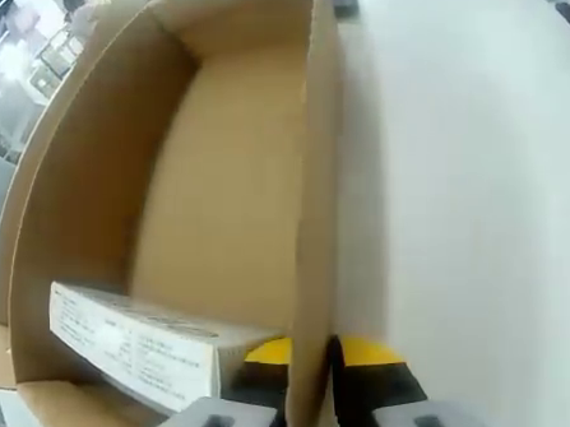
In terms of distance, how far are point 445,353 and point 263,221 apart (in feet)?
0.409

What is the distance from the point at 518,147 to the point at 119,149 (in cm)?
28.0

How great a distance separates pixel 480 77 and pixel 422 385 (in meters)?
0.219

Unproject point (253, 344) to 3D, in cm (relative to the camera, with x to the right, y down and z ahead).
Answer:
(-1.3, 4.7, 8.9)

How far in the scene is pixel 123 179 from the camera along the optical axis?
0.175 m

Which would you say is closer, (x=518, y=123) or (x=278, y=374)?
(x=278, y=374)

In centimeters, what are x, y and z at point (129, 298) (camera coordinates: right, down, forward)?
(-10.6, 5.5, 15.3)

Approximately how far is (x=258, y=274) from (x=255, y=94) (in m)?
0.134

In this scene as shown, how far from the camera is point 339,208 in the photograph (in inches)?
5.85

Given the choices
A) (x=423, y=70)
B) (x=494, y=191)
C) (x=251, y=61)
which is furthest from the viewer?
(x=251, y=61)

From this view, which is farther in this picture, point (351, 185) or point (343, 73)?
point (343, 73)

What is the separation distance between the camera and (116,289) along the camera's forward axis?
6.39 inches

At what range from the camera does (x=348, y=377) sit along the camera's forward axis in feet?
0.233

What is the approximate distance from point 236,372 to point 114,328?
0.054 metres

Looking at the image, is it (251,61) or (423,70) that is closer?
(423,70)

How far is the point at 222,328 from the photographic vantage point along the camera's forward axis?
0.116m

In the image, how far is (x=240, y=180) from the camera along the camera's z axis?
0.171m

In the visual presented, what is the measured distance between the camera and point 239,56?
0.714 feet

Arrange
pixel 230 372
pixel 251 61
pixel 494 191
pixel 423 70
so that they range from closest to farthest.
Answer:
pixel 230 372 < pixel 494 191 < pixel 423 70 < pixel 251 61

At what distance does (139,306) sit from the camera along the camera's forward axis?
12.7 centimetres

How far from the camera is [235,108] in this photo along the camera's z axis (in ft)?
0.640

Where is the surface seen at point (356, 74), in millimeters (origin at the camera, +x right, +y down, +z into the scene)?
(51, -106, 181)

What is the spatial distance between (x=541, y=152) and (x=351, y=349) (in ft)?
0.585
